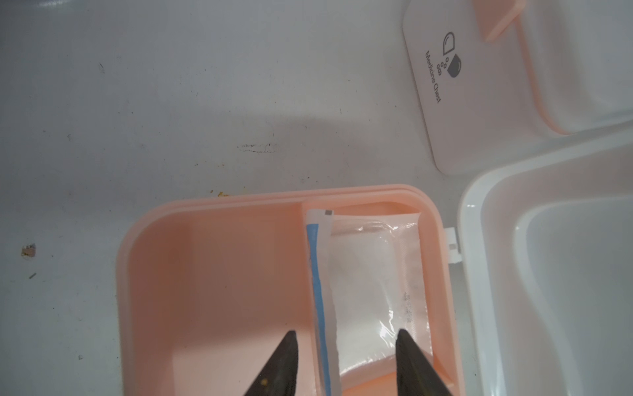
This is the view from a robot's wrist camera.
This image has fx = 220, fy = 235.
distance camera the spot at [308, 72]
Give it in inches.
10.5
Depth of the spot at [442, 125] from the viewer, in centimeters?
25.6
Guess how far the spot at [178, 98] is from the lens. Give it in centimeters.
23.0
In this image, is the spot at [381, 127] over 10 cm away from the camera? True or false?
true
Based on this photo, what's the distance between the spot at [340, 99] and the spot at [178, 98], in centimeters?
17.7
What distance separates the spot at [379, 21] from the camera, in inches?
11.8
